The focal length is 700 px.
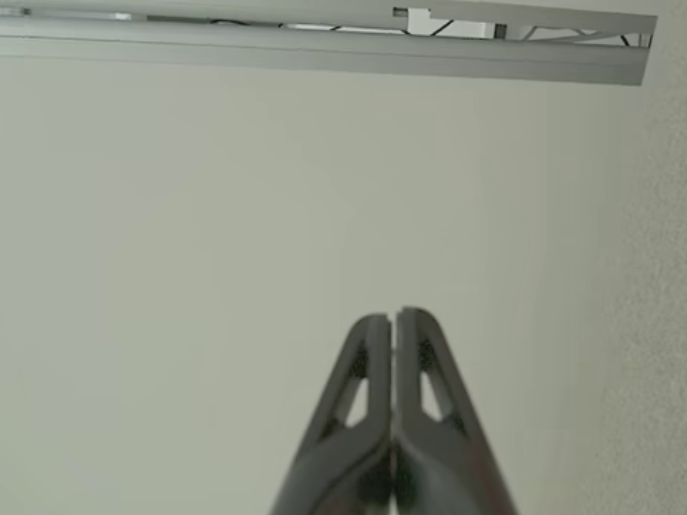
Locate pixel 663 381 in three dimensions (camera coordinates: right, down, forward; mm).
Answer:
(149, 58, 316)

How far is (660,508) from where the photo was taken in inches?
12.12

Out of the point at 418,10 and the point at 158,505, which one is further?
the point at 158,505

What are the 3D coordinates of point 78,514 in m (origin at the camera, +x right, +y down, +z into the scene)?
(-0.365, 0.356, 0.981)

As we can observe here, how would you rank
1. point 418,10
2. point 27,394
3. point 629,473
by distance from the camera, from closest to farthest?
point 629,473
point 418,10
point 27,394

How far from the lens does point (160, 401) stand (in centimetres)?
88.5

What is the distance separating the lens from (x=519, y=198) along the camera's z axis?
0.75m

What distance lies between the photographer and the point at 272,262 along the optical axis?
0.79 m

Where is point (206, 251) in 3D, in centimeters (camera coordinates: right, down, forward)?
(-15.1, -0.6, 78.5)

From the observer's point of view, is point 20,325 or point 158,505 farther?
point 158,505

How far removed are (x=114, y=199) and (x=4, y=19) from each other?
19.5 centimetres

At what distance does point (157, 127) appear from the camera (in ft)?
2.35

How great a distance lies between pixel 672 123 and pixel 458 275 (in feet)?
1.54

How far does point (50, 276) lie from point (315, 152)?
32.7 cm

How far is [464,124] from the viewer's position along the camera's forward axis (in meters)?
0.71

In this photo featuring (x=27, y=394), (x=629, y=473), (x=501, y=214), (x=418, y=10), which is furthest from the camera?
(x=27, y=394)

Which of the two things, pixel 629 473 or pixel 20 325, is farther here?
pixel 20 325

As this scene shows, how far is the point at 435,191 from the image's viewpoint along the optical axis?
0.75m

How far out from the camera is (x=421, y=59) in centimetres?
68.7

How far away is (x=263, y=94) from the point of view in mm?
702

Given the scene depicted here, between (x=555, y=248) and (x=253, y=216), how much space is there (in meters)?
0.34

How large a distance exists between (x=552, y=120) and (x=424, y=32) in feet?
0.52

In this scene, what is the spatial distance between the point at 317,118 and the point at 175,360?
0.35 meters
